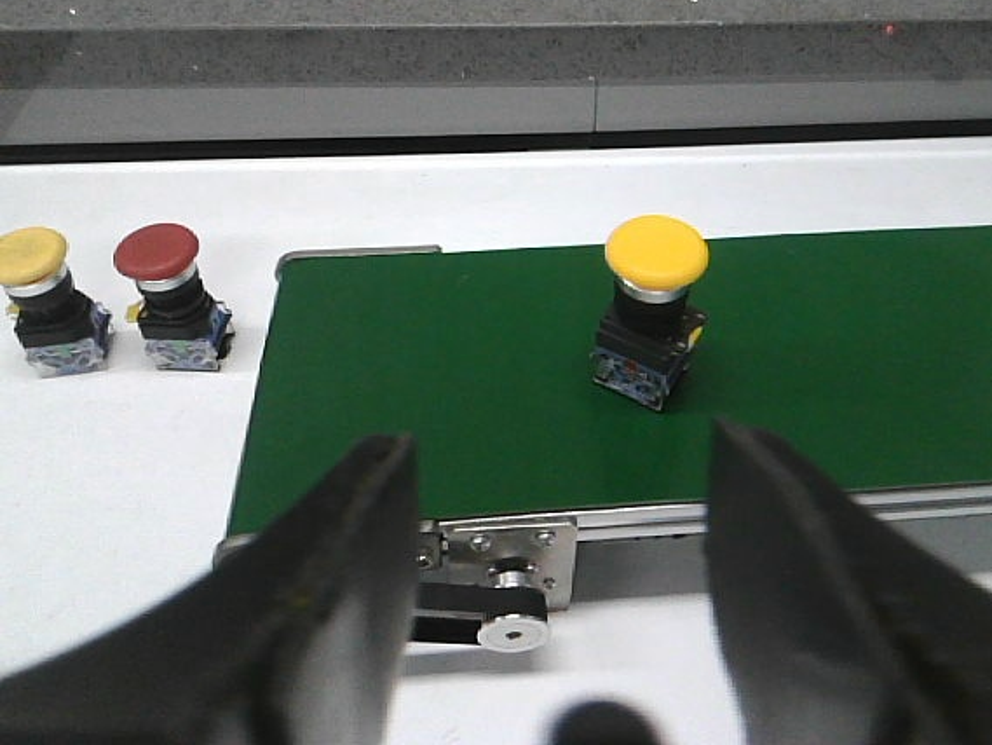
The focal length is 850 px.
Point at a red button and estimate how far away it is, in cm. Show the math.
Location: (157, 252)
Edge pixels: (115, 252), (197, 252)
Size in the image = 197 − 115 = 82 px
True size ≈ 3.8 cm
Depth = focal length × true size ÷ size in the image = 850 × 3.8 ÷ 82 = 39.4 cm
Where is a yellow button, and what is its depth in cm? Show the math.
Location: (656, 252)
Edge pixels: (605, 252), (706, 252)
Size in the image = 706 − 605 = 101 px
True size ≈ 3.7 cm
Depth = focal length × true size ÷ size in the image = 850 × 3.7 ÷ 101 = 31.1 cm
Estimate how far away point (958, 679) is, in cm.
6.4
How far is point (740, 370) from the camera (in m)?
0.37
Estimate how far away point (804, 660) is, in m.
0.09
